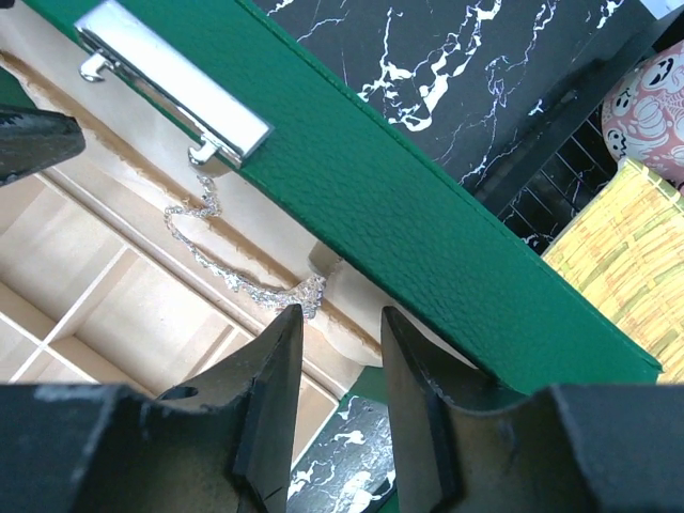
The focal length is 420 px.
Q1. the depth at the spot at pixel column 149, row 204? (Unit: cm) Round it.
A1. 22 cm.

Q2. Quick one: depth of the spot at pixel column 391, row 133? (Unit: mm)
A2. 83 mm.

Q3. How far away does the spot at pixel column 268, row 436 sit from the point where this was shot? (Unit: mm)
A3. 82 mm.

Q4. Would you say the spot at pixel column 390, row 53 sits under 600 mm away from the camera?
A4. Yes.

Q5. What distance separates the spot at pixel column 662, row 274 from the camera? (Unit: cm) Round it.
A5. 30 cm.

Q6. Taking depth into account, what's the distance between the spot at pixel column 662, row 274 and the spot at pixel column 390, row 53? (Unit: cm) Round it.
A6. 25 cm.

